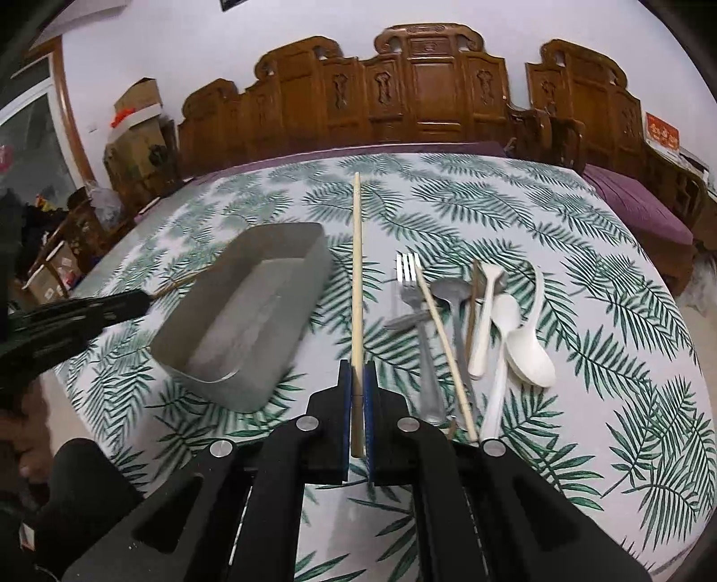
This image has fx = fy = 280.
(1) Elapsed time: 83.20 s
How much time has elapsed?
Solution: The elapsed time is 83.20 seconds.
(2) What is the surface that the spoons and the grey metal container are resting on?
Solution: They are on a table covered with a white cloth that has a green leaf pattern.
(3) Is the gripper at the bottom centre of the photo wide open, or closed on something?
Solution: It is closed on something, with its two jaws nearly together.
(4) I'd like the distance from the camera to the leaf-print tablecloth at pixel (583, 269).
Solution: Around 10.1 inches
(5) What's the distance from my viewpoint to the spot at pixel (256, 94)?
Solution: Around 46.8 inches
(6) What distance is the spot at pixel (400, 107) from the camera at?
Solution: Around 41.7 inches
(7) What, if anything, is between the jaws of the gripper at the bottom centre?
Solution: A thin, light-coloured wooden stick, which looks like a chopstick, is between the jaws.
